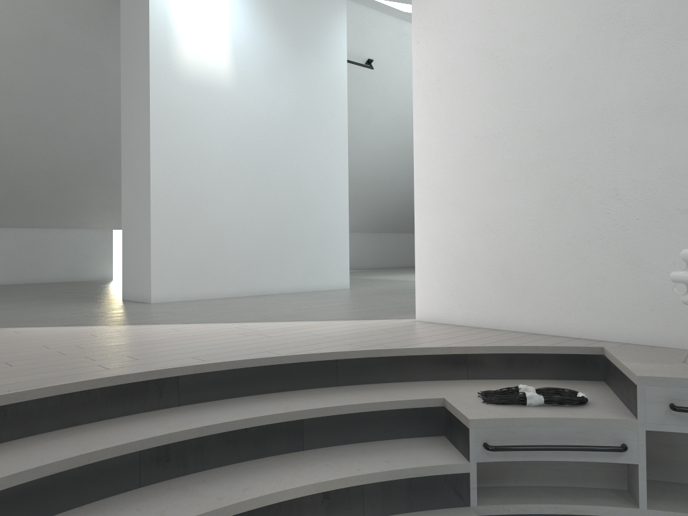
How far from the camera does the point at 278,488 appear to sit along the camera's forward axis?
7.02 feet

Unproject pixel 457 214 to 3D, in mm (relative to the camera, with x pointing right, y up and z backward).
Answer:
(752, 168, -3933)

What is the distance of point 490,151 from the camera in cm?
375

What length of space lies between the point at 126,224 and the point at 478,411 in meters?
4.80

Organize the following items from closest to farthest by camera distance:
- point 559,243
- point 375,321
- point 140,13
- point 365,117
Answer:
1. point 559,243
2. point 375,321
3. point 140,13
4. point 365,117

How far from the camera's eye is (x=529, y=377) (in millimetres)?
3073

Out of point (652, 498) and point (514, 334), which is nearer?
point (652, 498)

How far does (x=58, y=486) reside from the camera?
1953mm

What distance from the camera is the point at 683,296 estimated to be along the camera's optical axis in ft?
8.16

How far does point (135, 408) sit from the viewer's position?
2.50 meters

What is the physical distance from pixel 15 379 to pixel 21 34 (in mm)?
6053

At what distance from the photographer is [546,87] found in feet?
11.4

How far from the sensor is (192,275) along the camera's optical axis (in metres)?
6.12

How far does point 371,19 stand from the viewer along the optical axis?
362 inches

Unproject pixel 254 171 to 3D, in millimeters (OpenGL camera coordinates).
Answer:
(-997, 767, -6667)

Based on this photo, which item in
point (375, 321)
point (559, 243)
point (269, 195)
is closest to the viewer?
point (559, 243)

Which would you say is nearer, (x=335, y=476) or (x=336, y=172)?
(x=335, y=476)

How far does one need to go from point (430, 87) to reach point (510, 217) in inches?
43.7

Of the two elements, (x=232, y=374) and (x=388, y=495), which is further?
(x=232, y=374)

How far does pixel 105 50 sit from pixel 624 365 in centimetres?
731

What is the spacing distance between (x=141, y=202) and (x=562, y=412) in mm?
4714

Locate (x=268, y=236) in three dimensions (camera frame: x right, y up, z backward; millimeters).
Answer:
(-860, 38, -6778)

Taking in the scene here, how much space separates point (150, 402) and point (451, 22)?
9.86ft
